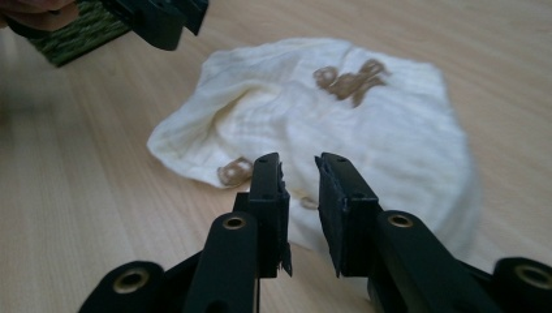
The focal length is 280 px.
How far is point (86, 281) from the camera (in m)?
0.167
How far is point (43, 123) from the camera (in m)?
0.259
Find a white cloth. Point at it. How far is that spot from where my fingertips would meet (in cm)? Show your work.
Where the fingertips would meet: pixel (297, 172), depth ≈ 11.2 cm
White cloth: pixel (258, 111), depth ≈ 19.9 cm
Ahead = object depth - fingertip depth = 19.9 - 11.2 = 8.7 cm
Right of the fingertips ≈ -2.1 cm
Down from the fingertips ≈ -3.8 cm
Total distance = sqrt(ahead^2 + right^2 + down^2) = sqrt(8.7^2 + (-2.1)^2 + (-3.8)^2) = 9.7 cm
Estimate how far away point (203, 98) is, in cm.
20.0
